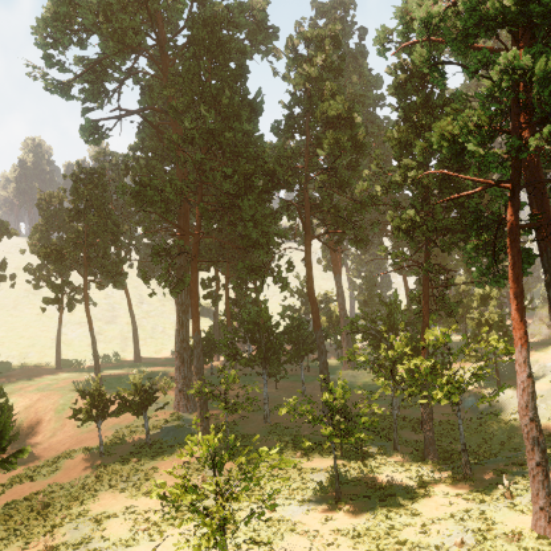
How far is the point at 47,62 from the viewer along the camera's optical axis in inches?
1277

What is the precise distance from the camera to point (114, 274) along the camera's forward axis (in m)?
49.5

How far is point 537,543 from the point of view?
41.5 feet

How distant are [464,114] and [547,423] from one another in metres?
23.8

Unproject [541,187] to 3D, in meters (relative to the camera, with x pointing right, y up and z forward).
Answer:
(10.54, 3.47, 16.41)

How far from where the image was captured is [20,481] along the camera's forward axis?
1099 inches

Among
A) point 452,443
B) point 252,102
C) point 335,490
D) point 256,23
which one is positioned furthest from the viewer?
point 256,23

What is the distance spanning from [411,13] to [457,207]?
9.81 m

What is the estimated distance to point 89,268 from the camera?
50467mm

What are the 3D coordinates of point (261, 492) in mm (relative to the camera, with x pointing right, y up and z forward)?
(-655, -10896, 20873)

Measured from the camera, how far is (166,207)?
33.0m

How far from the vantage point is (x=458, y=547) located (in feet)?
43.2

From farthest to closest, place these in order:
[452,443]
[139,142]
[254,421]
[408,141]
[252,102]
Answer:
[139,142], [254,421], [252,102], [452,443], [408,141]

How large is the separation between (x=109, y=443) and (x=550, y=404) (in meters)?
32.5

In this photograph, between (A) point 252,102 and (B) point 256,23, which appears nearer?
(A) point 252,102

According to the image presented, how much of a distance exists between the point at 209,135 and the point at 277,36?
48.4 ft

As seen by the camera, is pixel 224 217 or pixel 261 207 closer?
pixel 261 207

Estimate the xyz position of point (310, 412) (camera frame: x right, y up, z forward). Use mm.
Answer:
(1758, -6720, 20356)

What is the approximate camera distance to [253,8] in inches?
1412

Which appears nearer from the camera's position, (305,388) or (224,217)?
(224,217)

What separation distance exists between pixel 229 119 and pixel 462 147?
1837cm

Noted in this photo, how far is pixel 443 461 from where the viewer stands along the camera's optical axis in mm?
23574

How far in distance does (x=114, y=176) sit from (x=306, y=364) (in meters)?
36.6
